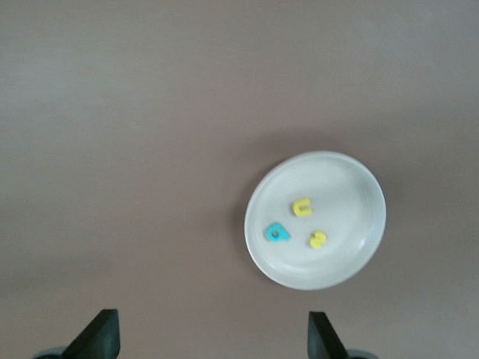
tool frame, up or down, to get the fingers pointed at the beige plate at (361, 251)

Down.

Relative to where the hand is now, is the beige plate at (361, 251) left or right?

Right.

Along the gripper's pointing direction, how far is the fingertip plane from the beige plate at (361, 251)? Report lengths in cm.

30.1 cm.

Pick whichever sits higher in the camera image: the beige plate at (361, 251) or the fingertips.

The beige plate at (361, 251).

